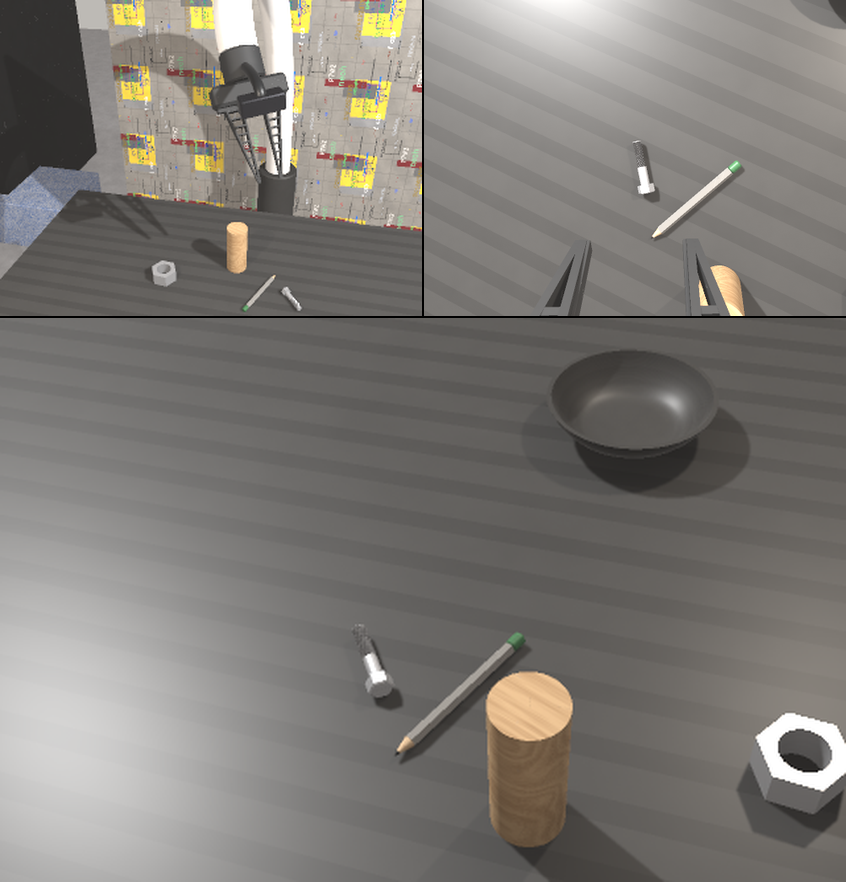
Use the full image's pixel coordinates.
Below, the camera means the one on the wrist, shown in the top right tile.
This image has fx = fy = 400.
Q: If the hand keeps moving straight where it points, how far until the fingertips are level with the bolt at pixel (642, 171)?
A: 19.5 centimeters.
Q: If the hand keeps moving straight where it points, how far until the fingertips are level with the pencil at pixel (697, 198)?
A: 17.9 centimeters.
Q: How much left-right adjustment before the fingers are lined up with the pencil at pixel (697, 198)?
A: Right by 3.6 centimeters.
